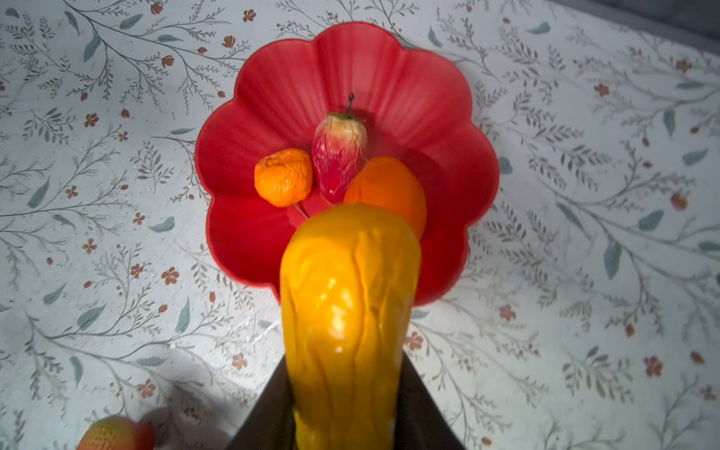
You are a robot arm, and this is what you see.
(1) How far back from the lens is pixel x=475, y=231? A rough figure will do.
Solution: Pixel x=475, y=231 sits about 0.25 metres away.
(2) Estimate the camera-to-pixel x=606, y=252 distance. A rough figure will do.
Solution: Approximately 0.24 metres.
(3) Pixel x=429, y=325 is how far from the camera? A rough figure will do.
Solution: Close to 0.23 metres.
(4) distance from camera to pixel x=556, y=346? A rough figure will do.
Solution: 0.23 metres or so.
